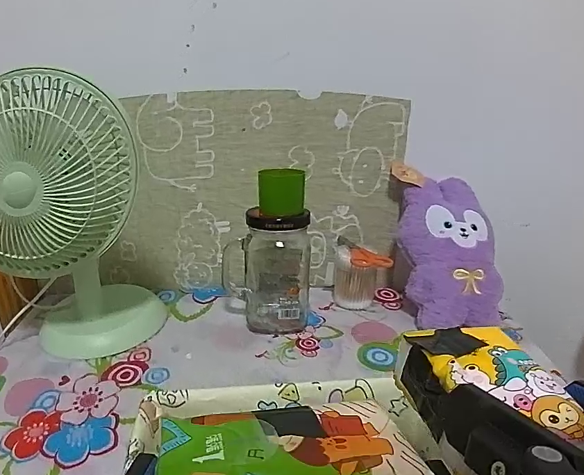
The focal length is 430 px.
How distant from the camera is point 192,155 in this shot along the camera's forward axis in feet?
1.87

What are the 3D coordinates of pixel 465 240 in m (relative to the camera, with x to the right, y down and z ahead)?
(0.218, -0.005, 0.513)

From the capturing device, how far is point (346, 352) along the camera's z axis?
45.9 cm

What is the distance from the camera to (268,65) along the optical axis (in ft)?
1.77

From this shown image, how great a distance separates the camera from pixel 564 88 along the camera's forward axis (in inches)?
22.18

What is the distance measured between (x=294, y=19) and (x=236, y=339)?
421mm

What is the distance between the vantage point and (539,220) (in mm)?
628

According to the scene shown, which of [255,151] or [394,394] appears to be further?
[255,151]

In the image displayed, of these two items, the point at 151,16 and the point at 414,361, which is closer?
the point at 414,361

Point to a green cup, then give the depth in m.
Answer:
(281, 190), 0.459 m

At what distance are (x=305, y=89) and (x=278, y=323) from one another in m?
0.31

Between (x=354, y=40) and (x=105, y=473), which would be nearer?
(x=105, y=473)

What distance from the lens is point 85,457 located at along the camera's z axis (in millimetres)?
291

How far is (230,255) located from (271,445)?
0.51m

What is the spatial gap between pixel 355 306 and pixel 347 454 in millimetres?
478

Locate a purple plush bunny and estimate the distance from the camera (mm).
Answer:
[453, 253], 505 mm

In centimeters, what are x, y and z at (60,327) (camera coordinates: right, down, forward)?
(-28.5, 9.6, 46.3)

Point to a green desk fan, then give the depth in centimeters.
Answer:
(40, 197), 33.9 centimeters

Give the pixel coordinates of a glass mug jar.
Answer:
(276,274)

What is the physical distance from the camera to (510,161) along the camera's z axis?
1.962 feet

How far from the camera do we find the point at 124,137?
1.189 ft
